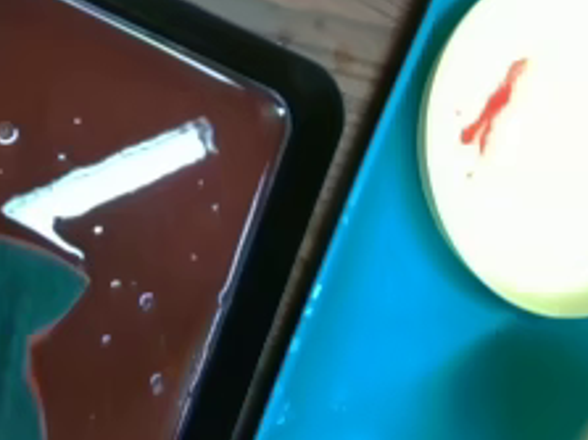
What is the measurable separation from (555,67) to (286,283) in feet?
0.66

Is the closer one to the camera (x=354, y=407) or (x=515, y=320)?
(x=354, y=407)

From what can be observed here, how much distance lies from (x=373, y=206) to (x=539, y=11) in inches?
5.64

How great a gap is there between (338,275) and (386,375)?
0.198 ft

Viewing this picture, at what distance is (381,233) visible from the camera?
1.520 ft

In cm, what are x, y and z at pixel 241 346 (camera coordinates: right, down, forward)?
(-2.7, 6.2, 42.0)

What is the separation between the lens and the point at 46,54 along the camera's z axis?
0.38 m

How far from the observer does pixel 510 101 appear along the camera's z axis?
0.50 m

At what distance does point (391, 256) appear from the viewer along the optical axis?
0.47 metres

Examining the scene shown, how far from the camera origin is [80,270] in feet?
1.26

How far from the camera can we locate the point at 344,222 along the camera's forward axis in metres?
0.44

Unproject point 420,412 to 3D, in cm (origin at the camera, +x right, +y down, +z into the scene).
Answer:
(6.4, 10.3, 47.5)

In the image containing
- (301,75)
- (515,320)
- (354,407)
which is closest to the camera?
(301,75)

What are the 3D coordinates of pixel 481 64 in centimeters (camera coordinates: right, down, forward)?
(9.4, -8.1, 48.7)

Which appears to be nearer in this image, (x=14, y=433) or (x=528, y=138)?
(x=14, y=433)

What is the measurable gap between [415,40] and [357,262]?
115mm

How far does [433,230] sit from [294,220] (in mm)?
88

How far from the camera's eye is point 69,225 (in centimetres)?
38.3

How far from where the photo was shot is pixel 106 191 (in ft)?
1.28

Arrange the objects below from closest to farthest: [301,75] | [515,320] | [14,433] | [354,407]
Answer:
[14,433]
[301,75]
[354,407]
[515,320]

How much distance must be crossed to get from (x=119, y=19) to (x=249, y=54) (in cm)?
6.2

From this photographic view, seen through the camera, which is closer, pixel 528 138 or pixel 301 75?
pixel 301 75

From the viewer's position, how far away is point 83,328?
0.39 m
